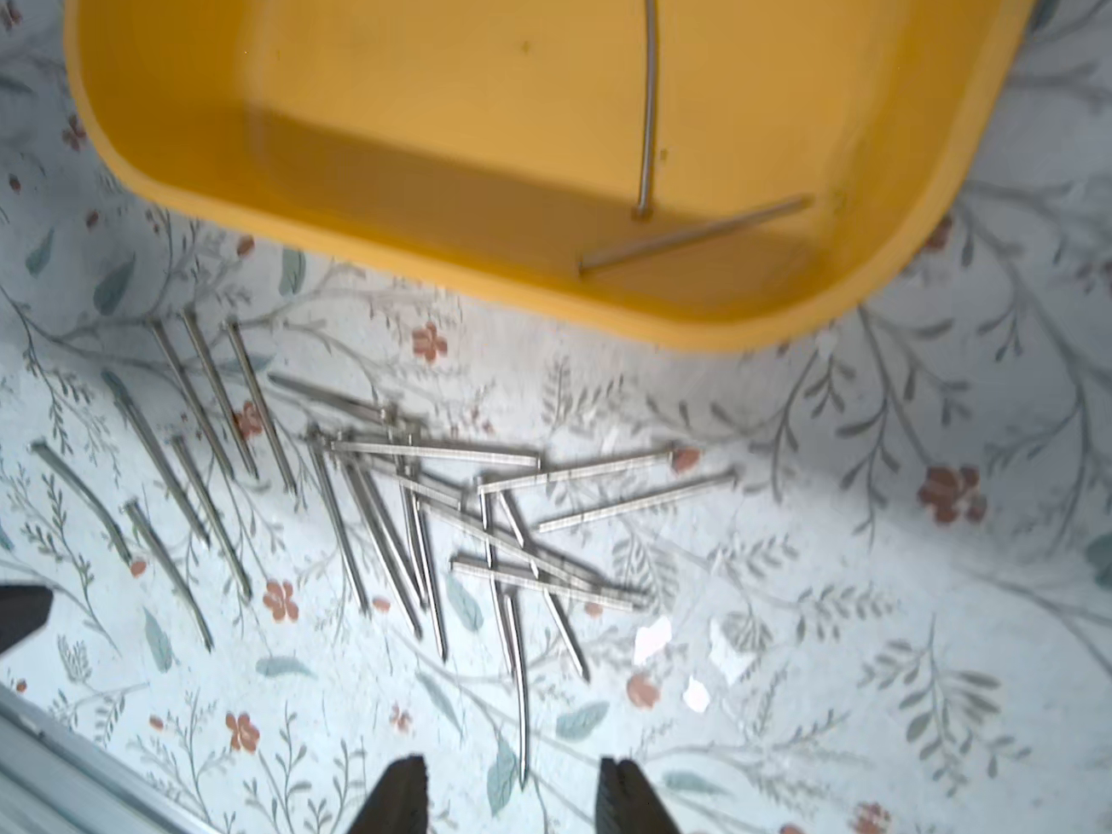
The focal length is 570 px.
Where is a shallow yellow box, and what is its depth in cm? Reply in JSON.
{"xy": [397, 94], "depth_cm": 21.5}
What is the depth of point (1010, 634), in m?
0.178
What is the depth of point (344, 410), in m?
0.234
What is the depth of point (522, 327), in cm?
21.2
